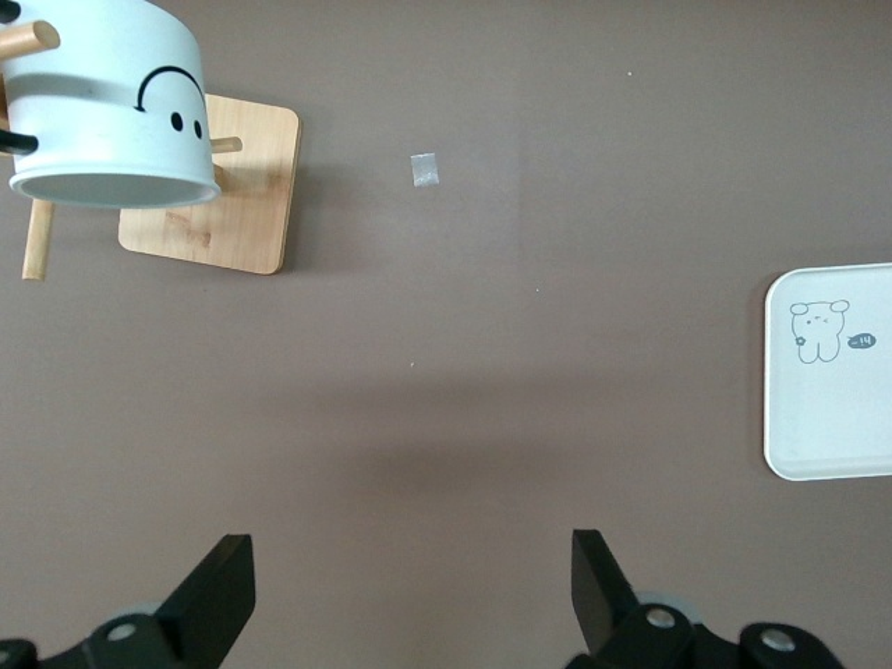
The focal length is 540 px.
Which side of the cup at <109, 108> is its near side to the gripper, left or right, as the camera sees it? Format: JSON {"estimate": "right"}
Assuming grippers parked at each side edge of the image and the closer one picks things up, will the left gripper pick up the cup at <109, 108>? Format: JSON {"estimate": "yes"}
Which side edge, left or right, would the wooden block at <237, 230> leave the frame through if it took the shortest horizontal path out? Format: JSON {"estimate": "left"}
